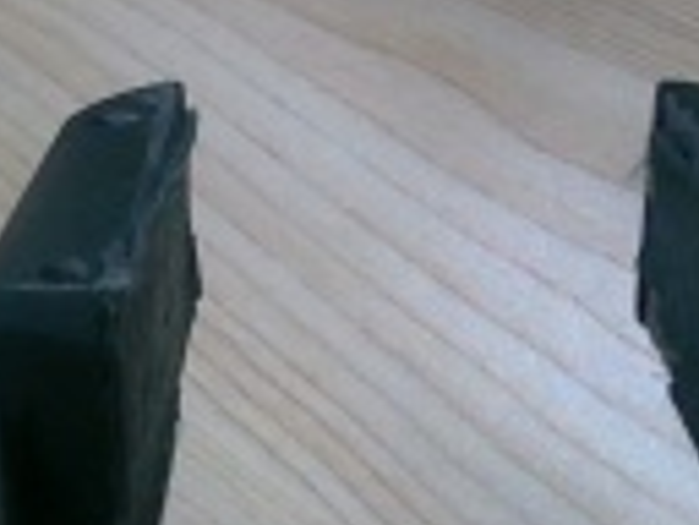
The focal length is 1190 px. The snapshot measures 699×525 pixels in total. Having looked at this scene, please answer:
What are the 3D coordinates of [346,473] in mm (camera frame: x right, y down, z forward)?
(0, 31, 184)

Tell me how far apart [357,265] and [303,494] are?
0.124 ft

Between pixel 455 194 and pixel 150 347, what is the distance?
12.1 cm

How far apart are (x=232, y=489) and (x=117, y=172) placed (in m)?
0.112

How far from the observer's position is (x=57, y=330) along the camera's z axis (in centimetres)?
7.1

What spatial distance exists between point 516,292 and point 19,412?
124 millimetres

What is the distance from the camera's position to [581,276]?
0.185 m

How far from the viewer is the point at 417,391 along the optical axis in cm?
18.6

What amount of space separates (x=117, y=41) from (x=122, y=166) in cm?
15.9

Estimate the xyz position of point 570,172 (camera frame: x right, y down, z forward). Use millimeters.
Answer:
(36, -15, 193)

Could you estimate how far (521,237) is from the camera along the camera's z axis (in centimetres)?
19.1

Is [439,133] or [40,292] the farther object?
[439,133]

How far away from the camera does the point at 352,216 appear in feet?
0.665

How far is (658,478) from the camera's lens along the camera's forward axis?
16.9 cm

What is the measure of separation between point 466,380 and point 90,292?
11.9 centimetres

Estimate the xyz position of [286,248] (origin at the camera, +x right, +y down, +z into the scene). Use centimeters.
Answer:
(-1.1, -0.3, 20.4)

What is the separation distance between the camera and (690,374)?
0.096 meters

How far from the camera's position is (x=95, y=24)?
242 mm

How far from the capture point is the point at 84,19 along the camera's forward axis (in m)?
0.243
